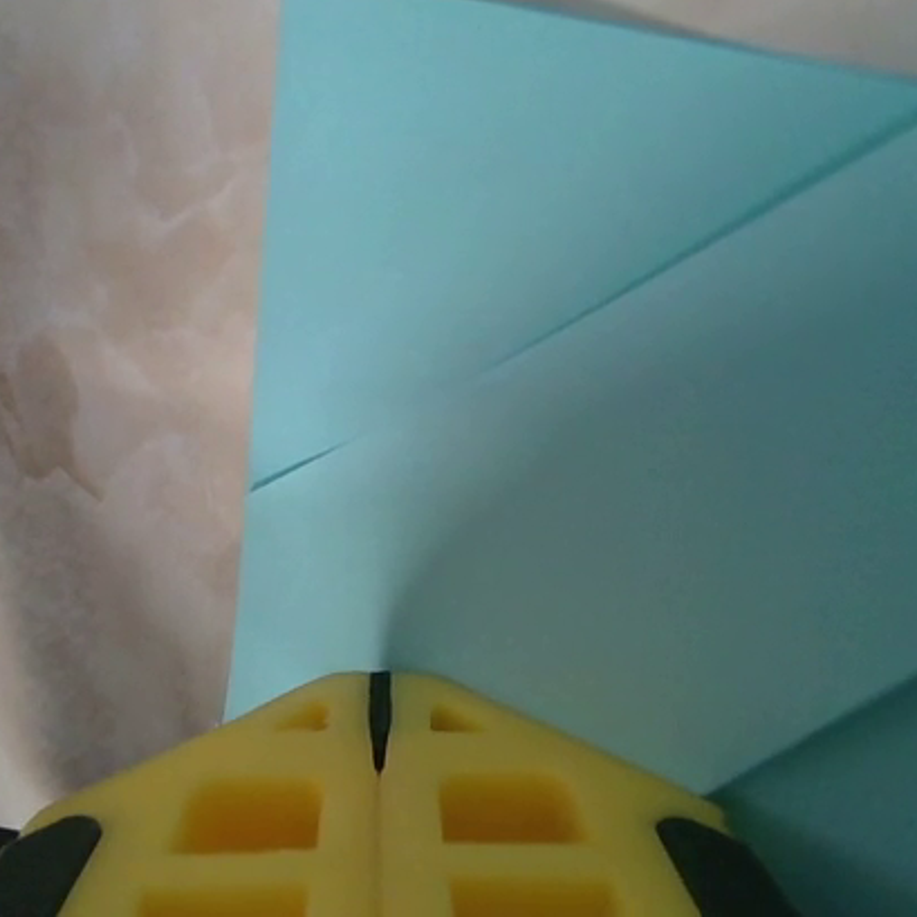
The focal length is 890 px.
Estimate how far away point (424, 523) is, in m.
0.088
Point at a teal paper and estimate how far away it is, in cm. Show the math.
Location: (785, 478)
Edges: (621, 299), (848, 709)
Size in pixels = sqrt((848 - 621)^2 + (709 - 299)^2) = 469 px
Actual size: about 3.3 cm
Depth = focal length * actual size / size in pixels = 890 * 3.3 / 469 = 6.3 cm
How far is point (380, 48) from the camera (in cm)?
8.0
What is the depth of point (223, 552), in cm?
11.9
